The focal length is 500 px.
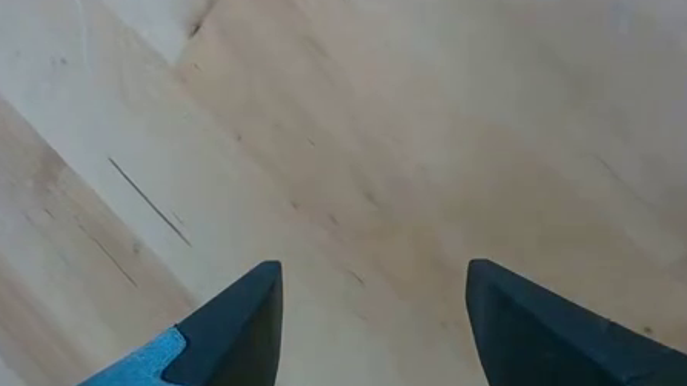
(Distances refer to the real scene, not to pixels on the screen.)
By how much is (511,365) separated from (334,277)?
2.20 inches

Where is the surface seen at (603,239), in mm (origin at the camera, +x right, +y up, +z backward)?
(58, -10, -113)

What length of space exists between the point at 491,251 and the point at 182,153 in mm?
87

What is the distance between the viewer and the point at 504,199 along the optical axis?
0.386 ft

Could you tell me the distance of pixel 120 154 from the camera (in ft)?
0.484

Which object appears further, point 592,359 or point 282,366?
point 282,366

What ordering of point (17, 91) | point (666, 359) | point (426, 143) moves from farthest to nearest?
point (17, 91)
point (426, 143)
point (666, 359)

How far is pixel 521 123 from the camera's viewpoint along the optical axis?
0.376 feet

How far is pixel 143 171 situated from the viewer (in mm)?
146

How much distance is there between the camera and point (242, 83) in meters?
0.134

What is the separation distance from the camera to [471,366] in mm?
125

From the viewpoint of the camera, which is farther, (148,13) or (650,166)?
(148,13)

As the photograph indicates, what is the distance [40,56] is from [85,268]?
0.218 feet

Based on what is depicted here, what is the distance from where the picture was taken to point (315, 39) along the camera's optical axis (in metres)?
0.126

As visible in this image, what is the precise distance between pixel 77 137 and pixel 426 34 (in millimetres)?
108

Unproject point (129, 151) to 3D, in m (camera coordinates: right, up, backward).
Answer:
(-0.063, 0.012, -0.147)

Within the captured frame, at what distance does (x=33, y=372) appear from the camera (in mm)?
169

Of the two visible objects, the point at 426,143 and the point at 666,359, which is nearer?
the point at 666,359

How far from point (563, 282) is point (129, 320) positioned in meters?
0.125

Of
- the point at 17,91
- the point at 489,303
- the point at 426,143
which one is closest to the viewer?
the point at 489,303

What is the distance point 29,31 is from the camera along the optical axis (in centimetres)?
15.2

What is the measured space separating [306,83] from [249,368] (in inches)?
3.01

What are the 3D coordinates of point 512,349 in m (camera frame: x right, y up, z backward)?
(0.029, -0.027, -0.087)
